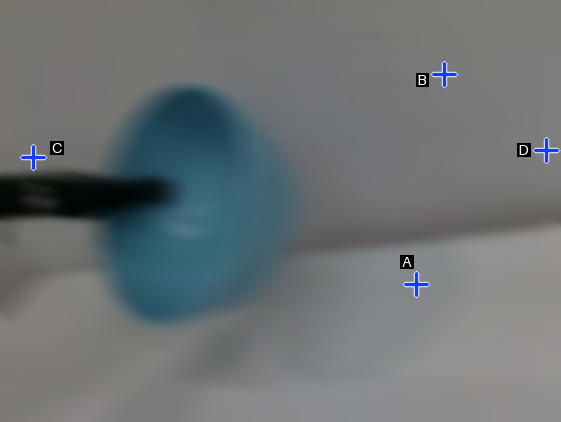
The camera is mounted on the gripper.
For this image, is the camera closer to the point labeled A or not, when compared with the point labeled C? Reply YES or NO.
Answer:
YES
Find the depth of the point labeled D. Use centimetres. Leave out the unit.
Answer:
41.3
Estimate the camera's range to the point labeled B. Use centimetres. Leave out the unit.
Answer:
39.7
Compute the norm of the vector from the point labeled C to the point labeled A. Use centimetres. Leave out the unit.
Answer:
48.6
